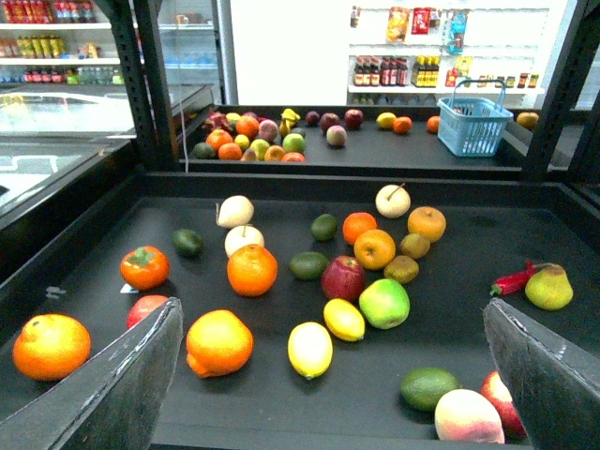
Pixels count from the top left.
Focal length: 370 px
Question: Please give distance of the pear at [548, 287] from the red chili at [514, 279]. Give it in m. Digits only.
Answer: 0.066

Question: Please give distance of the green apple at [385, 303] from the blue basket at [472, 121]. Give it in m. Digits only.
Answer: 1.033

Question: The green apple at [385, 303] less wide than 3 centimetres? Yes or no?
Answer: No.

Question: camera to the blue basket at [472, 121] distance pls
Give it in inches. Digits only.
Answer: 53.6

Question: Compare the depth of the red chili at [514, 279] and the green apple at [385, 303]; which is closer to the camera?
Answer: green apple

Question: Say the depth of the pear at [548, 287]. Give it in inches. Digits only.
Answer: 26.2

